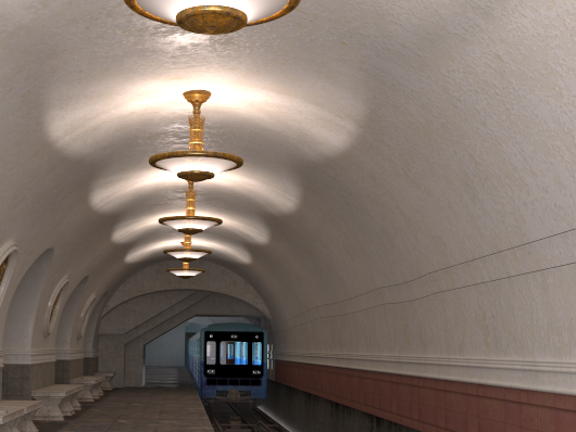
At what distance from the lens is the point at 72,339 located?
73.8 ft

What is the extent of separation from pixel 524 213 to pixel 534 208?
0.21 meters

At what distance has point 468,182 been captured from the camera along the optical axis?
8736 mm

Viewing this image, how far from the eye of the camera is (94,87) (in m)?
9.26

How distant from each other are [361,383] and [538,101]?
32.5 feet

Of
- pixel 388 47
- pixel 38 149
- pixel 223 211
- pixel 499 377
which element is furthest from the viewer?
pixel 223 211

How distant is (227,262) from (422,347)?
625 inches

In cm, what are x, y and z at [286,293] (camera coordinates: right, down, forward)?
(-4, 190, 2363)

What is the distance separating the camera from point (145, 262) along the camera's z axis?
27.3 metres

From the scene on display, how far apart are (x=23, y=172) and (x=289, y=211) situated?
6156mm

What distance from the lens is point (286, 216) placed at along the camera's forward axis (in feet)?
53.8

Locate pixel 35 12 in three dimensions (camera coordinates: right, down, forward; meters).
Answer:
(-1.82, -1.47, 6.90)

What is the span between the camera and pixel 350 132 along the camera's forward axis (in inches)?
403

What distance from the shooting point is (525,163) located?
7.49 meters

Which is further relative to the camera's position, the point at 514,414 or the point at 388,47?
the point at 514,414

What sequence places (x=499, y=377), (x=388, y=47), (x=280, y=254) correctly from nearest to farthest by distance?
(x=388, y=47), (x=499, y=377), (x=280, y=254)

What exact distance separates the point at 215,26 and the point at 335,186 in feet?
23.8

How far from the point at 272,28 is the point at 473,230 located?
2.74 m

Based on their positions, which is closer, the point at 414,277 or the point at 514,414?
the point at 514,414

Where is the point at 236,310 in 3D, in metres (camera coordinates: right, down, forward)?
(-1.70, 3.14, 31.69)

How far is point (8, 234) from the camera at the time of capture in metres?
11.8

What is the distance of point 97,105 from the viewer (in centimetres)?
991

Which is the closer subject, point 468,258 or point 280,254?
point 468,258
